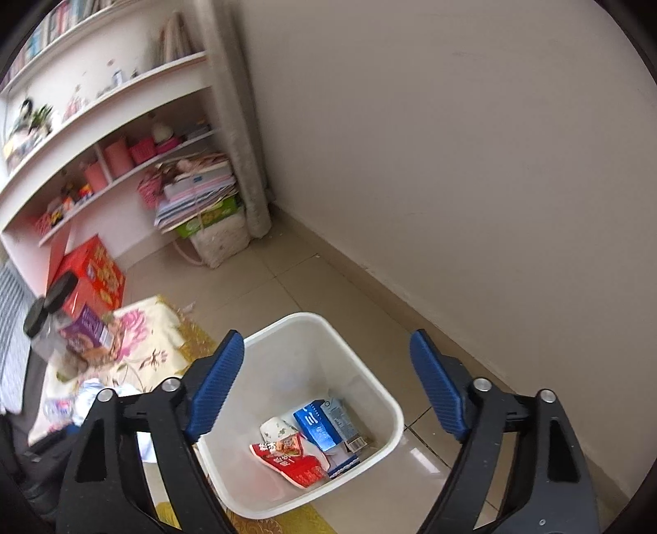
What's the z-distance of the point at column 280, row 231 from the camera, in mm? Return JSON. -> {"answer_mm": 996}
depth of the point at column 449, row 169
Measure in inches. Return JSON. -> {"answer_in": 12}
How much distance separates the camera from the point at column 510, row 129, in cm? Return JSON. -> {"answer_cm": 20}
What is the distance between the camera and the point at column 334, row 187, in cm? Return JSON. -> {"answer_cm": 59}
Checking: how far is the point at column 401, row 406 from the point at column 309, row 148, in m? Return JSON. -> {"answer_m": 0.65}
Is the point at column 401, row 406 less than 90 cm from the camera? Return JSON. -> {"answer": true}
